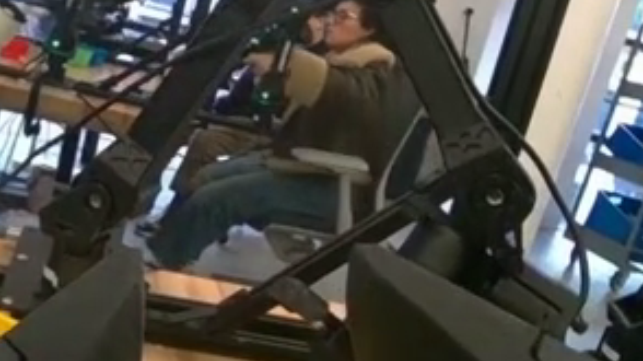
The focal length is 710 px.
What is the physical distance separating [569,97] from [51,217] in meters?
3.87

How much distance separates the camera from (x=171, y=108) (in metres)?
0.60

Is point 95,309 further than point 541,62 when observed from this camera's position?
No

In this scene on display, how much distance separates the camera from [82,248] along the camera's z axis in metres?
0.62

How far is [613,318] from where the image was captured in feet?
2.77

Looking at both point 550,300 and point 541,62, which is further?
point 541,62

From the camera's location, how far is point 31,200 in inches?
100.43

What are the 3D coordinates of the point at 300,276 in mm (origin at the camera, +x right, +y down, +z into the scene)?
(-23, 91, 686)

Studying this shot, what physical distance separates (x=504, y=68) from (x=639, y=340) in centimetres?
33.5

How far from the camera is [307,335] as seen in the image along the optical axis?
74.0 centimetres

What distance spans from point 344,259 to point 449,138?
175 mm

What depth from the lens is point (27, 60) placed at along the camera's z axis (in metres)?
2.05

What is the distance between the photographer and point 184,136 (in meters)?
0.62

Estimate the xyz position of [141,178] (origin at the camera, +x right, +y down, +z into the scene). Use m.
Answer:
(-0.159, -0.002, 0.606)

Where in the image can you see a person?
(329, 106)

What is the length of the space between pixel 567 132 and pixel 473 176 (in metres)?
3.81

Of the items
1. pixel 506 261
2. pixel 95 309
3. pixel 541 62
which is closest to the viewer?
pixel 95 309

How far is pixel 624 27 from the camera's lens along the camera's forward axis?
414.9 centimetres
